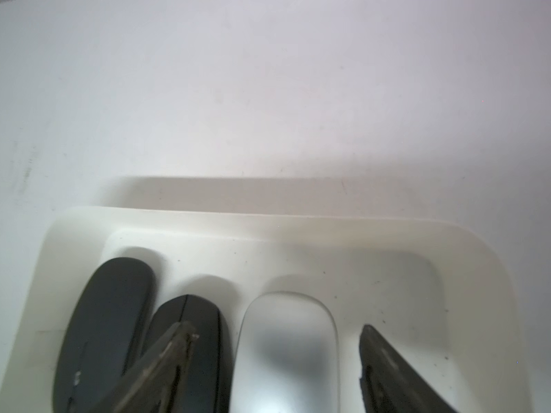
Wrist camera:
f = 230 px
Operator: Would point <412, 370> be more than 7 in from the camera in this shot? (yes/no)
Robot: no
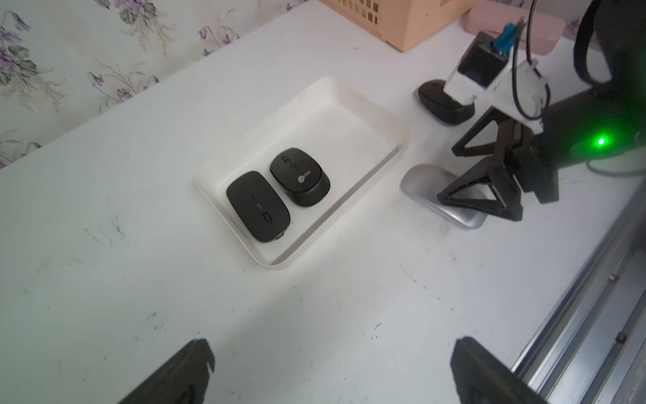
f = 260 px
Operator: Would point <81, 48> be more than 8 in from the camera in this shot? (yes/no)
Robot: yes
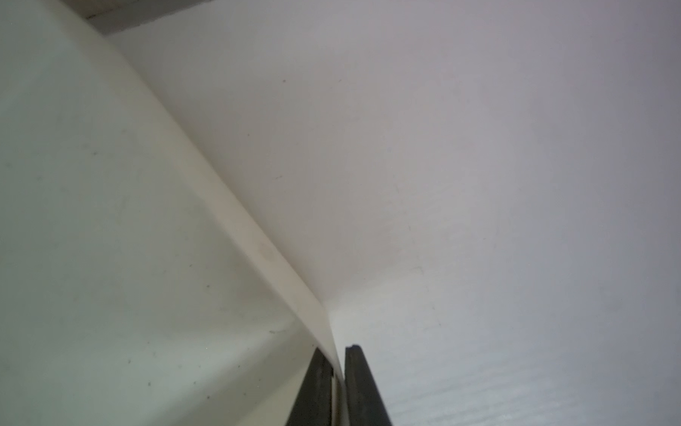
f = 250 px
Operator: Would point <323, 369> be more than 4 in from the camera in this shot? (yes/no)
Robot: no
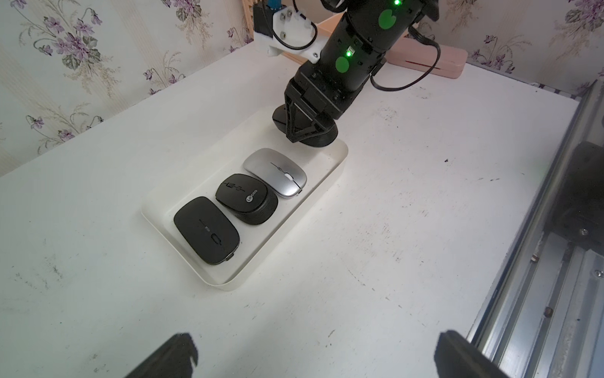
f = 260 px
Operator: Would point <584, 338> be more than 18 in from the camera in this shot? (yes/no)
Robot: no
